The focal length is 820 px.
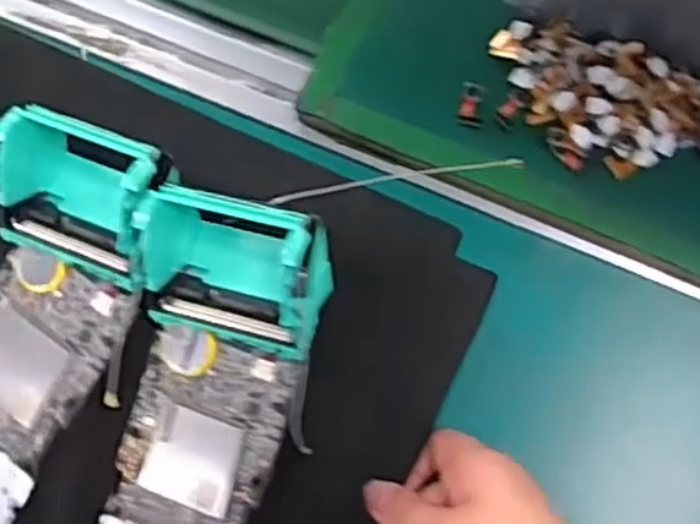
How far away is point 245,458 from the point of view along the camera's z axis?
0.353m

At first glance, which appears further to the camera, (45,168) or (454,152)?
(454,152)

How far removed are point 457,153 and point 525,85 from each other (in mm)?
49

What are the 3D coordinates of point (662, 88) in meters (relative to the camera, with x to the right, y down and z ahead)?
(0.157, -0.087, 0.401)

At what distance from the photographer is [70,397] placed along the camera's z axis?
1.224 feet

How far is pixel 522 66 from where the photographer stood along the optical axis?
419mm

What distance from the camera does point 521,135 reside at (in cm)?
41.6

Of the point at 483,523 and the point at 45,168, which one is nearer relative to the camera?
the point at 483,523

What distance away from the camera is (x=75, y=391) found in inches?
14.69

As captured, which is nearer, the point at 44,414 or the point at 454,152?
the point at 44,414

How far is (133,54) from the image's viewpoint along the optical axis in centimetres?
47.2

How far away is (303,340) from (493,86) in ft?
0.586

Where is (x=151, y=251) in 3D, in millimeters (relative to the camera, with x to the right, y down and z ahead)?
(-78, -4, 330)

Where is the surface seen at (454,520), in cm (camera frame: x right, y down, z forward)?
(4.3, 10.5, 33.5)

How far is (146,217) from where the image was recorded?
325 millimetres

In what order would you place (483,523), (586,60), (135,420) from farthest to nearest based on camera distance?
(586,60) → (135,420) → (483,523)

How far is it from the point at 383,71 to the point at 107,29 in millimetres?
170

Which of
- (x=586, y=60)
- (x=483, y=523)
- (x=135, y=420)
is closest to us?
(x=483, y=523)

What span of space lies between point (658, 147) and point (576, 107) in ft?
0.151

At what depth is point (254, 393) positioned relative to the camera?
35.4 cm

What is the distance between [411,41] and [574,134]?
0.327 ft

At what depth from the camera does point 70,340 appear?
1.225 ft

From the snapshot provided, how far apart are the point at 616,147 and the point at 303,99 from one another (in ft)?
0.535
